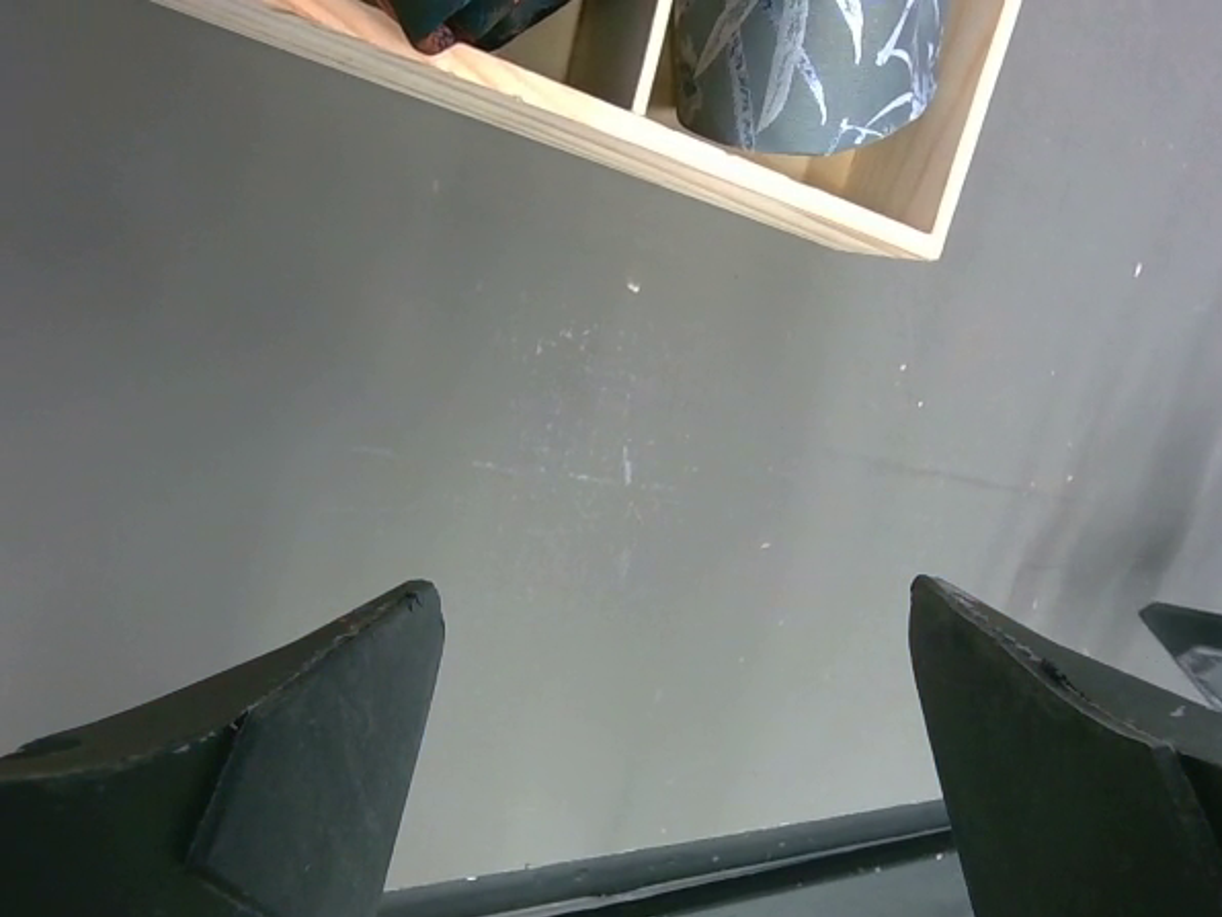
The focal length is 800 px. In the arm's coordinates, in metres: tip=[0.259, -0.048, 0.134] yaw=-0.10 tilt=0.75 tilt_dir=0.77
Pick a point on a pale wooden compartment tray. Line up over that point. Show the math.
Pale wooden compartment tray: pixel (585, 111)
Going straight down, the gripper lands at: (475, 450)
Offset right in the image ≈ 0.018 m
Offset up in the image ≈ 0.091 m
Image right, in the arm's axes = (cos(yaw), sin(yaw)) = (cos(-0.10), sin(-0.10)) = (0.995, -0.100)
Image up, in the arm's axes = (-sin(yaw), cos(yaw)) = (0.100, 0.995)
Move = offset right * image right + offset up * image up = 0.018 * (0.995, -0.100) + 0.091 * (0.100, 0.995) = (0.027, 0.089) m
Target = tip + move = (0.259, -0.048) + (0.027, 0.089) = (0.286, 0.041) m
Length of the move = sqrt(0.027^2 + 0.089^2) = 0.093 m
Lined up before moving (within 0.02 m)? 0.093 >= 0.02, so no
